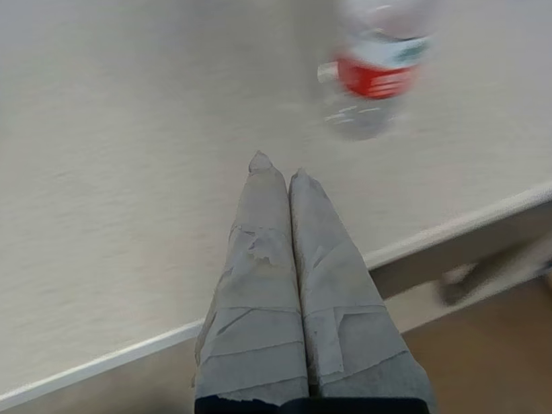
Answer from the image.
Q: Measure the straight-line distance from the point at x=224, y=157 to the point at x=33, y=381. (in inches) Digits only.
A: 8.4
Q: How big is the depth gap between the point at x=477, y=7 and the point at x=231, y=134? (in inches) Digits only.
A: 2.7
Q: Say how far the point at x=131, y=209 is from the point at x=103, y=307. (in inches) Digits only.
A: 3.0
Q: From the point at x=231, y=134, how far is the point at x=477, y=7? (in inches) Digits only.
A: 10.7
Q: The point at x=185, y=94 — depth? (in inches) Digits only.
A: 14.6
Q: Please report the distance between the lens and the point at x=103, y=307. (in inches) Digits only.
A: 11.7
